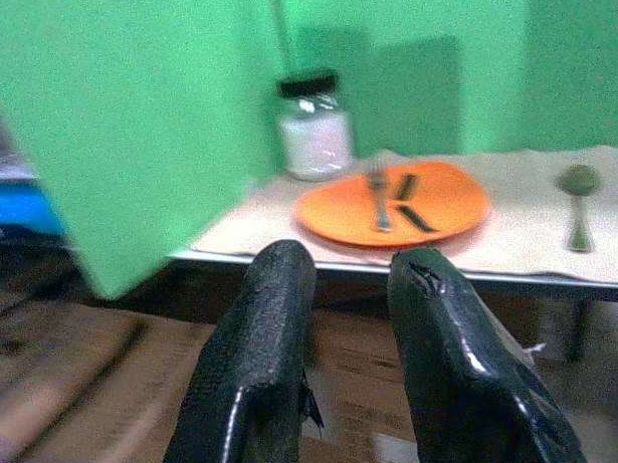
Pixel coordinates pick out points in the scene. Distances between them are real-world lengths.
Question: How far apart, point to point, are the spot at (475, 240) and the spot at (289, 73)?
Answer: 41.8 cm

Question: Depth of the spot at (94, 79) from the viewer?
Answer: 39.3 cm

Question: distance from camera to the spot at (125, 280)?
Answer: 44.5 cm

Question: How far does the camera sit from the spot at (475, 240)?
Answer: 41.8 cm

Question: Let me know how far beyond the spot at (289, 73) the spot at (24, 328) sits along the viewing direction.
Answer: 23.4 cm

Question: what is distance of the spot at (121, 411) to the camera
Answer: 53.1 cm

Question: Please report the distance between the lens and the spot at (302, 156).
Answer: 61.6 cm

